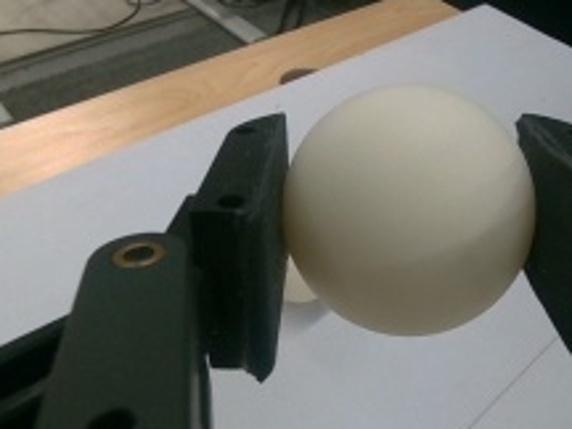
At which pixel can you see a cream ball, and how far away, in inches? <409, 207>, 3.7 in
Depth of the point at <530, 422> from the viewer (inches)? 11.1 in
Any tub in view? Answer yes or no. no
